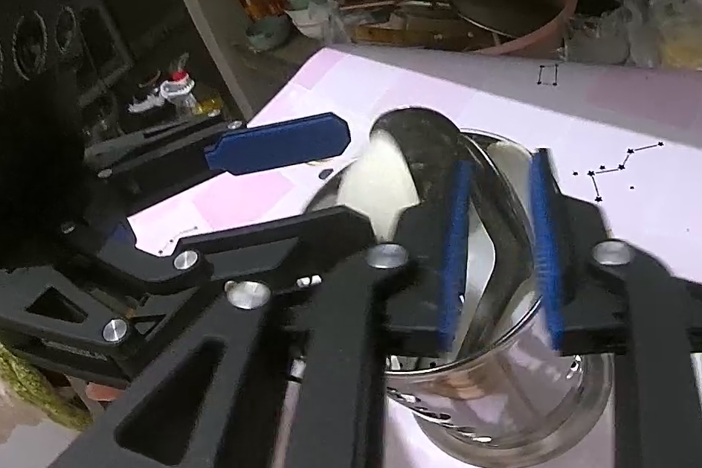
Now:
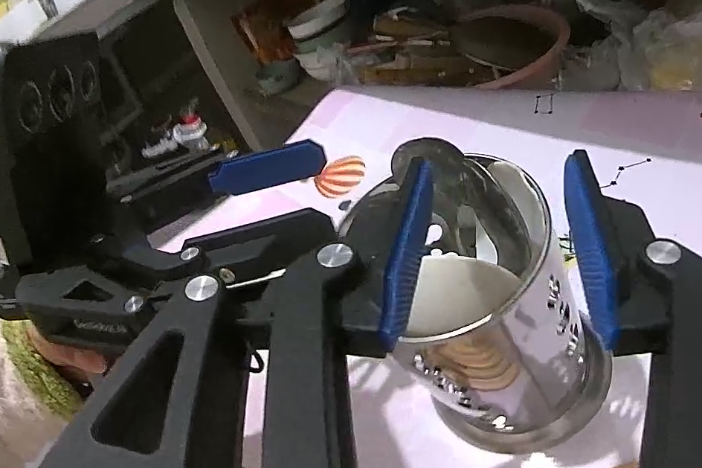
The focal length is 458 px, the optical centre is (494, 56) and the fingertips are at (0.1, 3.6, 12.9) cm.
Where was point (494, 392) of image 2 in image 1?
[476, 401]
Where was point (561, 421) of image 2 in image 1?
[555, 434]
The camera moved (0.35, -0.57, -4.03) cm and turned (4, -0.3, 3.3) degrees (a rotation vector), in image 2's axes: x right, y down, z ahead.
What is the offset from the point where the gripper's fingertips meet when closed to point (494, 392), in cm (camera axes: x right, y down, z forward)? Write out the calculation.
Same point in image 1: (476, 401)
Lens distortion: too large to triangulate
Depth ≈ 16.3 cm
Right of the camera ≈ 0.0 cm
Down from the camera ≈ 14.9 cm
From the fingertips = (right, down, depth) − fingertips = (0.0, 14.9, 16.3) − (0.1, 3.6, 12.9) = (-0.1, 11.3, 3.4) cm
Between the fingers? no
